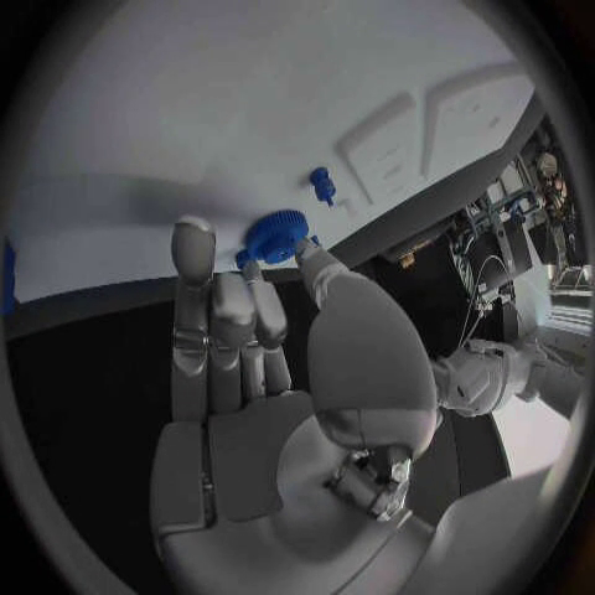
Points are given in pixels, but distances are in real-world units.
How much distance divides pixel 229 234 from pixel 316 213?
3.23 inches

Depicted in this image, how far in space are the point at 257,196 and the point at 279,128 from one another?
4.4 centimetres

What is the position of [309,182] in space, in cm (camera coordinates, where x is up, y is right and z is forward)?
(6.5, 1.2, 10.7)

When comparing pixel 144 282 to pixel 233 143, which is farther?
pixel 144 282

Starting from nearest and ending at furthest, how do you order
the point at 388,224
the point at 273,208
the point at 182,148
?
the point at 182,148, the point at 273,208, the point at 388,224

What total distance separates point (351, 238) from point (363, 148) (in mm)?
209

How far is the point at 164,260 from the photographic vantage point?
114 mm

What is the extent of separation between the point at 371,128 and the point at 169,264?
6.69 inches

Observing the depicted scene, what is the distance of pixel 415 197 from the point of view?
191mm

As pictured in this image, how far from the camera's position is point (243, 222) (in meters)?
0.121

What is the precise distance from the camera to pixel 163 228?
84 millimetres

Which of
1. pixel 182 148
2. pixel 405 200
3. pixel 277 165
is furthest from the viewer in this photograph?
pixel 405 200

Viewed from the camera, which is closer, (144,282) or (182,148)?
(182,148)

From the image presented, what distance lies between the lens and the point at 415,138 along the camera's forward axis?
0.257 ft

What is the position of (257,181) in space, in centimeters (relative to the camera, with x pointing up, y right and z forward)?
(5.6, -2.1, 9.0)

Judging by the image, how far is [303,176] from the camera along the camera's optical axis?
0.328 feet

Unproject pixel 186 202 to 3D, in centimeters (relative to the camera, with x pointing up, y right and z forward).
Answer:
(4.3, -6.0, 7.8)

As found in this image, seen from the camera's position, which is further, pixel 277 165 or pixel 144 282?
pixel 144 282

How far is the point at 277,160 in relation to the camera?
0.264 ft

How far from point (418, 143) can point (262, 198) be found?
0.411ft

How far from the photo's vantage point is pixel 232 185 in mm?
84

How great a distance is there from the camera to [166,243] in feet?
0.322

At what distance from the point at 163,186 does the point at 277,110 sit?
2.41 inches
